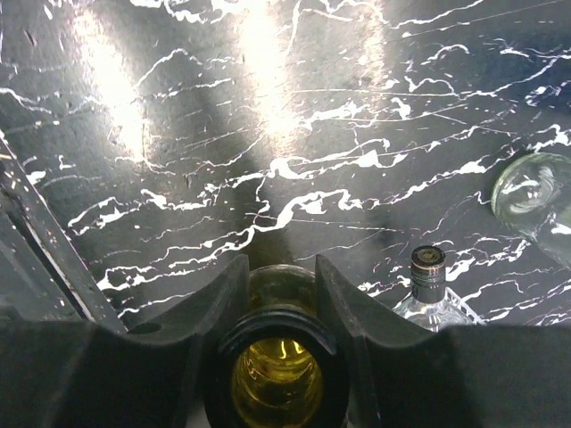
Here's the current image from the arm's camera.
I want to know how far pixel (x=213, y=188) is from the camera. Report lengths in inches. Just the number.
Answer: 11.1
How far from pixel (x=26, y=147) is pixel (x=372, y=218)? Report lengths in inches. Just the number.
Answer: 11.1
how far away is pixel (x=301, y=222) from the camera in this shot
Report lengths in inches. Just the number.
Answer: 12.4
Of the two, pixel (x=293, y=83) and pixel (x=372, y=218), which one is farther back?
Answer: pixel (x=372, y=218)
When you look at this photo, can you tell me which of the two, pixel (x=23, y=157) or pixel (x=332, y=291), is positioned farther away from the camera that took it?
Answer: pixel (x=23, y=157)
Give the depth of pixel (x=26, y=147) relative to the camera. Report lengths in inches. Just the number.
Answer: 9.3
